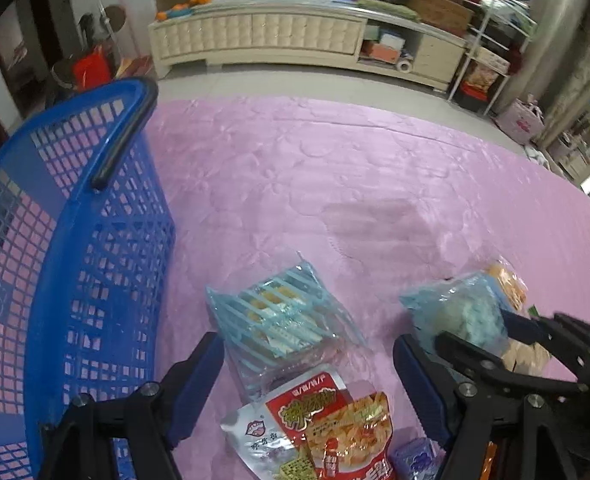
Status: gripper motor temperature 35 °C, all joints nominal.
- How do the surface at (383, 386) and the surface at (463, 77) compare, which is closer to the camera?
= surface at (383, 386)
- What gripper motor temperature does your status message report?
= The status message reports a gripper motor temperature of 35 °C.
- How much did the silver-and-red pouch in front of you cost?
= Can't tell from the photo
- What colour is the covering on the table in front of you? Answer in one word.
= Pink
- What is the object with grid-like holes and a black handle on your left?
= A plastic shopping basket
